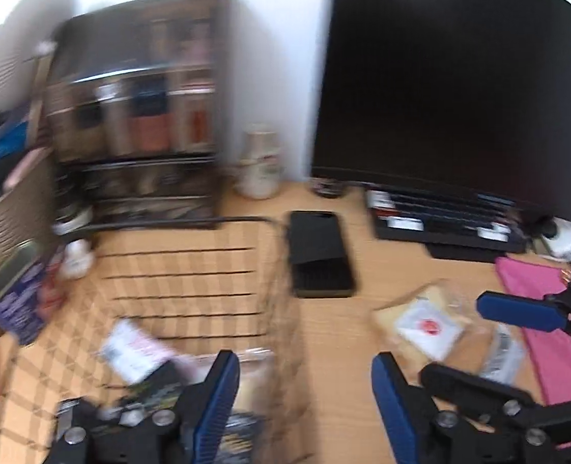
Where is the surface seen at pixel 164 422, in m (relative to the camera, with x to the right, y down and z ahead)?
(-0.035, 0.051, 0.070)

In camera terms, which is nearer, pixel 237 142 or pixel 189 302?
pixel 189 302

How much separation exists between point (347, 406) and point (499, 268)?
1.112 ft

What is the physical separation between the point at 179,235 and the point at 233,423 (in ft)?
0.980

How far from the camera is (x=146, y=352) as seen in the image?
251 mm

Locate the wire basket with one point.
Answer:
(277, 266)

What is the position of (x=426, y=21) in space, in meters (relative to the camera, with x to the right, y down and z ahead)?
(0.136, -0.221, 0.242)

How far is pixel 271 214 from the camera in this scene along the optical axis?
0.474 meters

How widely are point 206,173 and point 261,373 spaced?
0.828ft

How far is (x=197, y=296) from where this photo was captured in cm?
34.4

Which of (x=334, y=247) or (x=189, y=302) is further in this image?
(x=334, y=247)

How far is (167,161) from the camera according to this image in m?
0.370

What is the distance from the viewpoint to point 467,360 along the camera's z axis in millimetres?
295

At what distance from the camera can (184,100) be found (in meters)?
0.320

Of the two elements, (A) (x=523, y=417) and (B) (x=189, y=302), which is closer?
(A) (x=523, y=417)

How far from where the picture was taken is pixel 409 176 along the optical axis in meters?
0.369

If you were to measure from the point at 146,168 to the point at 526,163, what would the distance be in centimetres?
51.1

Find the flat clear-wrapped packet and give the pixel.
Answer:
(424, 327)

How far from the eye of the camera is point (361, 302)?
1.167 feet
